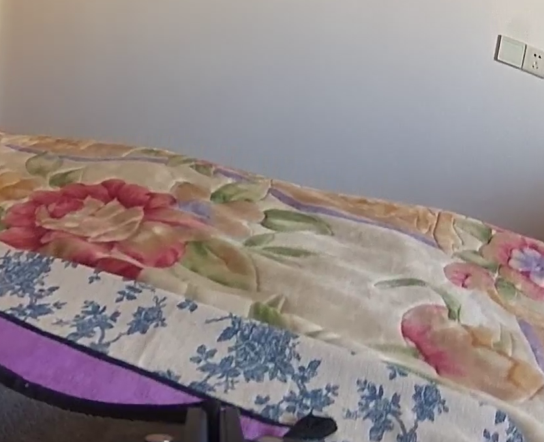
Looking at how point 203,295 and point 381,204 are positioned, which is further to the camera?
point 381,204

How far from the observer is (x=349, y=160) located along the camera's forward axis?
4.881 feet

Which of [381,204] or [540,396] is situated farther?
[381,204]

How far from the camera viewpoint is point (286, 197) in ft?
2.397

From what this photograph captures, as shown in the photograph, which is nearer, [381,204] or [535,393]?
[535,393]

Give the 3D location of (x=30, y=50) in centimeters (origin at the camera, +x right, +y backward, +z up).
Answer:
(-88.0, -159.8, 68.7)

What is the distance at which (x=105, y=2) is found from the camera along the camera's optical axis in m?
1.488

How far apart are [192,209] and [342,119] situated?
913 mm

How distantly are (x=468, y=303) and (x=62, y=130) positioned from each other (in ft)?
5.186

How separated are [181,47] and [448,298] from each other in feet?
4.119

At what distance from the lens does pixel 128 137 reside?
1.626 metres

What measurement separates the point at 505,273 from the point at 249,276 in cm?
38.6

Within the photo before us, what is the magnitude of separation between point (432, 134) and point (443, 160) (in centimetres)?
8.5

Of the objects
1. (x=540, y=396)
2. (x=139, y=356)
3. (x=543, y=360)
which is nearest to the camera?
(x=139, y=356)

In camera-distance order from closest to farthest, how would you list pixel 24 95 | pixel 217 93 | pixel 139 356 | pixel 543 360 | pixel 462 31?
pixel 139 356 → pixel 543 360 → pixel 462 31 → pixel 217 93 → pixel 24 95

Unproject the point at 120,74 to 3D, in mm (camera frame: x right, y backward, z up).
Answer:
(-503, -1562, 521)

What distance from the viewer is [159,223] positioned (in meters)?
0.586

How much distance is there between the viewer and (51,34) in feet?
5.126

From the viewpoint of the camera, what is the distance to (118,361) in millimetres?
297

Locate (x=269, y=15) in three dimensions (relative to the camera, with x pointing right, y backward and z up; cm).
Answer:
(0.6, -140.5, 64.1)

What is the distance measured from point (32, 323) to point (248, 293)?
22.0 centimetres

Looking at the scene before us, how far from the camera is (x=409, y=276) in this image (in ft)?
1.878

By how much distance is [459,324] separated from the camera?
0.477m
